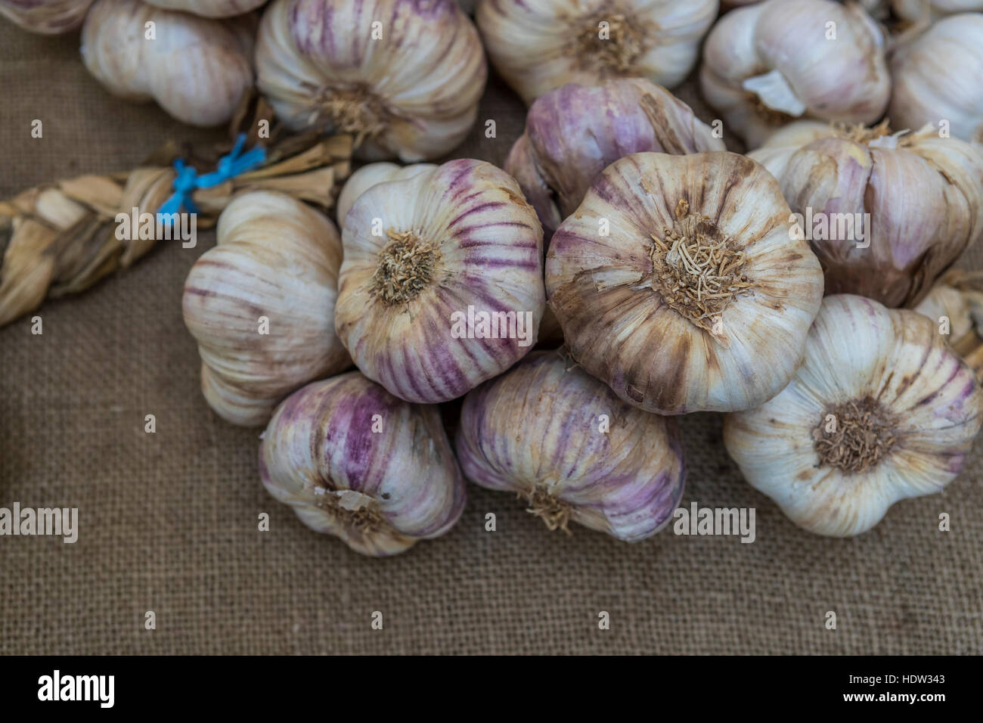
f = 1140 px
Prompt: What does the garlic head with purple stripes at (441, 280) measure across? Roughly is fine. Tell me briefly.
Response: About 2 inches across.

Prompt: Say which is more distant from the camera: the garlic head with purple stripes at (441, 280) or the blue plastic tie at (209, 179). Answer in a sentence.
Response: That would be the blue plastic tie.

